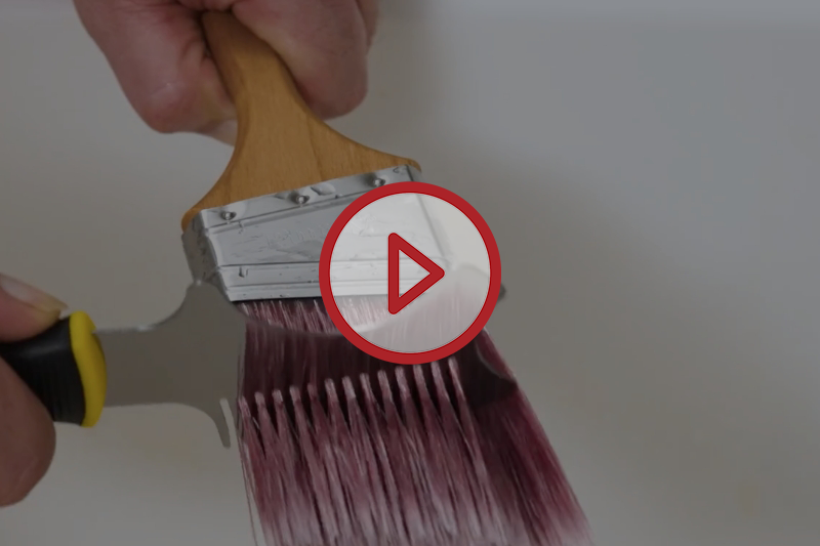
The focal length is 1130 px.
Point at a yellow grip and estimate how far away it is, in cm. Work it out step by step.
Location: (88, 365)
Endpoints: (80, 311), (95, 423)
Span in pixels = √((95 - 80)² + (423 - 311)²) = 113 px
Actual span ≈ 3.1 cm
Depth = focal length · actual span / span in pixels = 1130 · 3.1 / 113 = 31.0 cm
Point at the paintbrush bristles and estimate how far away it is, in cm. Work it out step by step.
Location: (390, 470)
Endpoints: (245, 443), (574, 507)
Span in pixels = √((574 - 245)² + (507 - 443)²) = 335 px
Actual span ≈ 9.7 cm
Depth = focal length · actual span / span in pixels = 1130 · 9.7 / 335 = 32.7 cm
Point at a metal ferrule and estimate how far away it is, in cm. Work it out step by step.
Location: (297, 241)
Endpoints: (187, 255), (435, 224)
Span in pixels = √((435 - 187)² + (255 - 224)²) = 250 px
Actual span ≈ 7.3 cm
Depth = focal length · actual span / span in pixels = 1130 · 7.3 / 250 = 33.0 cm
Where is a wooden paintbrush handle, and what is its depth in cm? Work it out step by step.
Location: (275, 125)
Endpoints: (203, 16), (314, 182)
Span in pixels = √((314 - 203)² + (182 - 16)²) = 200 px
Actual span ≈ 6.1 cm
Depth = focal length · actual span / span in pixels = 1130 · 6.1 / 200 = 34.5 cm
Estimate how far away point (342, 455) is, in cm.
32.7
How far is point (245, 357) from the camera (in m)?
0.327
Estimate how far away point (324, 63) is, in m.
0.397
